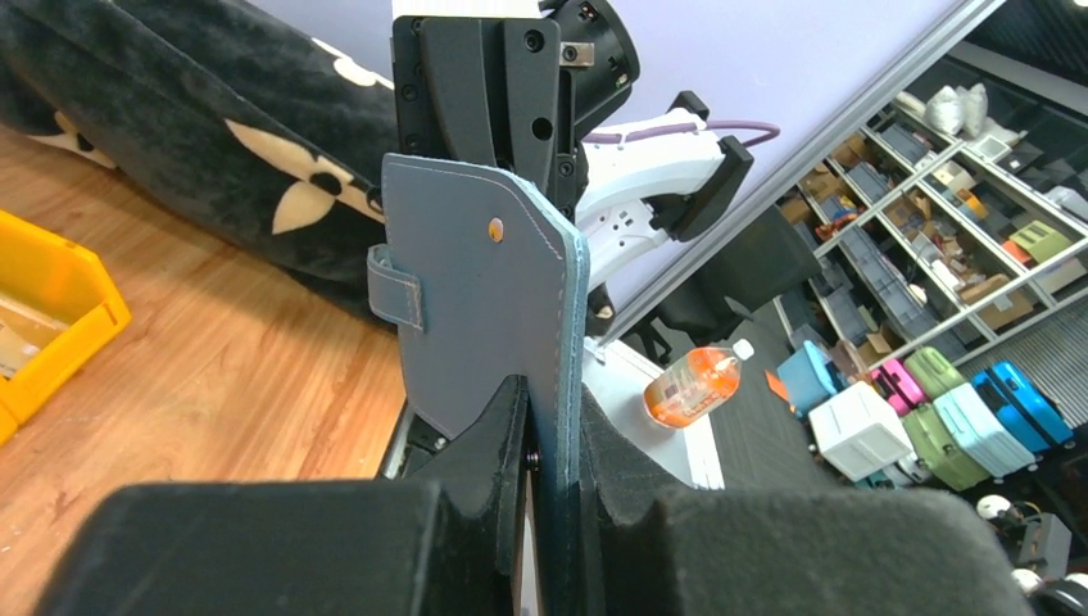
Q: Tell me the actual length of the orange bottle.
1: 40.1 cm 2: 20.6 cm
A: 2
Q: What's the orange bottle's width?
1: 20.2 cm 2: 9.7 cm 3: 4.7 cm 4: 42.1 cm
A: 2
